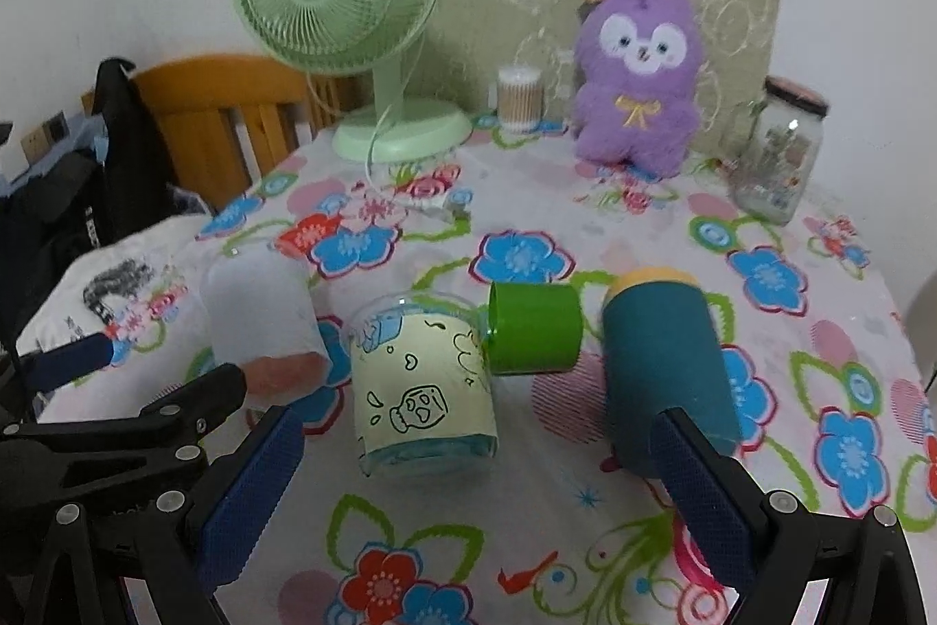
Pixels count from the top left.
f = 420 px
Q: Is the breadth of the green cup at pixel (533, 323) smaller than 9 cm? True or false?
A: True
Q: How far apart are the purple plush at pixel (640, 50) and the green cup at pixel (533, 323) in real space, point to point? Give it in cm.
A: 32.3 cm
